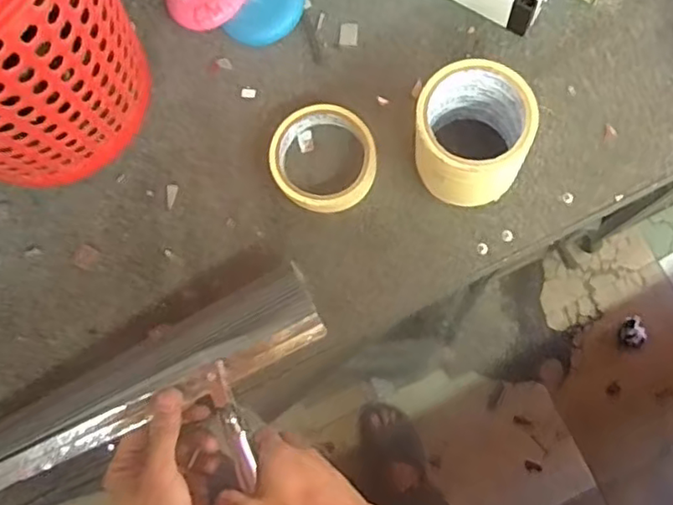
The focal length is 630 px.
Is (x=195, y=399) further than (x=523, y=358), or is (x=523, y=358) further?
(x=523, y=358)

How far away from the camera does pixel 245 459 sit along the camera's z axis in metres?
0.490

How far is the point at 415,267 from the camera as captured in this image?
0.540m

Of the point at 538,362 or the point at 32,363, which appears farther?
the point at 538,362

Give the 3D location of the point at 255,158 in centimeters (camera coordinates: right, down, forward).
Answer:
(-7.0, -8.5, 58.1)

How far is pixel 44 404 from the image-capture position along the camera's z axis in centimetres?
53.5

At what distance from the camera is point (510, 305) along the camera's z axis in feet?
4.990

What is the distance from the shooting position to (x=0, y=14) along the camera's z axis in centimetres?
35.7

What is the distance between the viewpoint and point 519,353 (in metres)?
1.490

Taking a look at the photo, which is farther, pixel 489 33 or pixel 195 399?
pixel 489 33

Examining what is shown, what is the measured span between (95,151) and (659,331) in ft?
4.587

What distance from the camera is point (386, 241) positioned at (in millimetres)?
553

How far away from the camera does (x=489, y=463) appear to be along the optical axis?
1.414 meters

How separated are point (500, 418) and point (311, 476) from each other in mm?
1083

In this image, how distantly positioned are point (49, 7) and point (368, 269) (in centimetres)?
30.0

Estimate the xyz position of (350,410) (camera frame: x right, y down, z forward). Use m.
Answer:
(0.039, 0.370, 1.486)

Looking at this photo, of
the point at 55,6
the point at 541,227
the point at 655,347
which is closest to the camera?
the point at 55,6

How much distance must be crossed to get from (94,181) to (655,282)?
1.383 metres

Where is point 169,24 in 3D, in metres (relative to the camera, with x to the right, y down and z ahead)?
(-0.158, -0.221, 0.628)

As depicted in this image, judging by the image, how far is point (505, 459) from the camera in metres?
1.422

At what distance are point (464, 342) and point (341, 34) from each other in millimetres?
1028

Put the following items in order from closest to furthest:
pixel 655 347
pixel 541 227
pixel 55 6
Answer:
pixel 55 6, pixel 541 227, pixel 655 347

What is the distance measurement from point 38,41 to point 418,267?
31.9 cm
